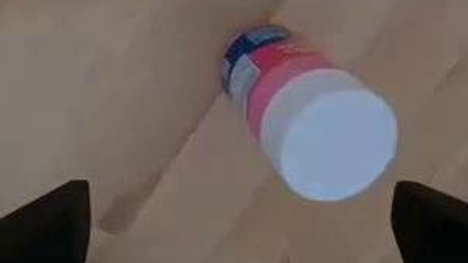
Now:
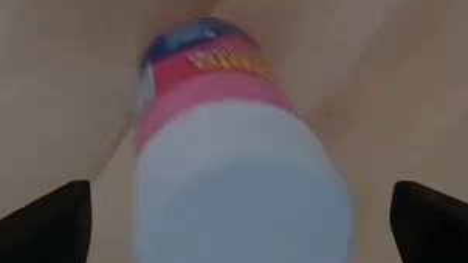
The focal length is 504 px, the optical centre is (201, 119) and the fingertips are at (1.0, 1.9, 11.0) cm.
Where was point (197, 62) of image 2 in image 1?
[284, 50]
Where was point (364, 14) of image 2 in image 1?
[371, 18]
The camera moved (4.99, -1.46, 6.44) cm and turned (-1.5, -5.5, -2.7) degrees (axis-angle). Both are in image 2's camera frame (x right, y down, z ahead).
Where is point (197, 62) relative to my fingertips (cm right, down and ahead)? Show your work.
Match in image 1: (284, 50)
Lens distortion: small
Without the rotation = (284, 50) rotated by (1.5, 5.5, 2.7) degrees = (339, 40)
Shift in x = 339 - 197 = 142 px
Pixels from centre = 339 - 201 = 138 px
Depth = (focal length × move right - pixels from centre × move ahead) / shift = (504 × 4.99 - 138 × 6.44) / 142 = (2514.96 - 888.72) / 142 = 1626.24 / 142 = 11.5 cm
Right of the camera = (x - centre x) × depth / focal length = (197 - 201) × 11.5 / 504 = -0.1 cm
Down from the camera = (y - centre y) × depth / focal length = (62 - 119) × 11.5 / 504 = -1.3 cm
From the fingertips = (right, down, depth) - fingertips = (-0.1, -1.3, 11.5) - (1.0, 1.9, 11.0) = (-1.1, -3.2, 0.5) cm
Between the fingers? no
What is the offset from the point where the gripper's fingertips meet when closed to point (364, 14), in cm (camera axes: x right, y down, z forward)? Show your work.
Match in image 1: (371, 18)
Lens distortion: small
Without the rotation = (371, 18) rotated by (1.5, 5.5, 2.7) degrees = (433, 10)
Shift in x = 433 - 364 = 69 px
Pixels from centre = 433 - 201 = 232 px
Depth = (focal length × move right - pixels from centre × move ahead) / shift = (504 × 4.99 - 232 × 6.44) / 69 = (2514.96 - 1494.08) / 69 = 1020.88 / 69 = 14.8 cm
Right of the camera = (x - centre x) × depth / focal length = (364 - 201) × 14.8 / 504 = 4.8 cm
Down from the camera = (y - centre y) × depth / focal length = (14 - 119) × 14.8 / 504 = -3.1 cm
From the fingertips = (right, down, depth) - fingertips = (4.8, -3.1, 14.8) - (1.0, 1.9, 11.0) = (3.8, -5.0, 3.8) cm
Between the fingers? no
